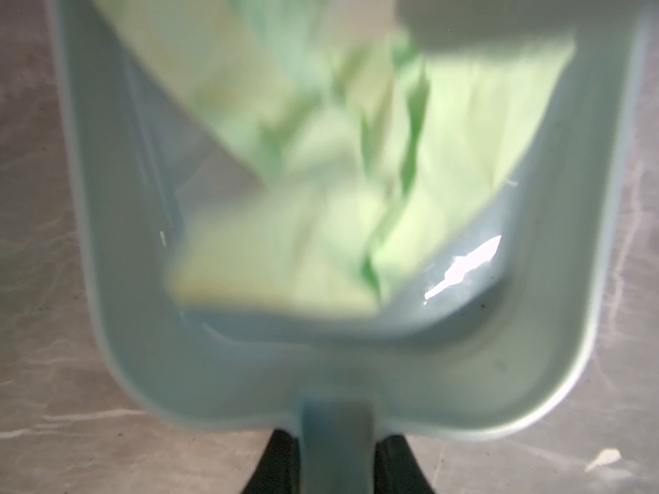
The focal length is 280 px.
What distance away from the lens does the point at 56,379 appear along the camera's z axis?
106 millimetres

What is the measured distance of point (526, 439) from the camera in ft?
0.33

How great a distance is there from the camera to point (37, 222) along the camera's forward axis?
89mm

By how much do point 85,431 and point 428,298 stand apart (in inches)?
5.48

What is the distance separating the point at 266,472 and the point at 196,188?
0.238 feet

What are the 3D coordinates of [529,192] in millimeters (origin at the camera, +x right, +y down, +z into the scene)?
(57, -14, 76)

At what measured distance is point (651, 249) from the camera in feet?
0.26

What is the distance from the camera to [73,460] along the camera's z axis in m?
0.12

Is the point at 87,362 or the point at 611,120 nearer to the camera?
the point at 611,120

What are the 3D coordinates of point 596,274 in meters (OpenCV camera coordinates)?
(0.082, 0.008, 0.083)

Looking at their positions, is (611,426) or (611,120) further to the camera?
(611,426)

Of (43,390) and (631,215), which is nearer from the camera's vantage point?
(631,215)

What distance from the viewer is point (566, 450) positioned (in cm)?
10.2

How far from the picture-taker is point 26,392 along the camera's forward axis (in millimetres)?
108

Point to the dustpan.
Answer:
[571,299]

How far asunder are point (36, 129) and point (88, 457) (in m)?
0.12

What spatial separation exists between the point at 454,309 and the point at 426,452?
0.06 meters

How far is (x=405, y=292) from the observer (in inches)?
3.43
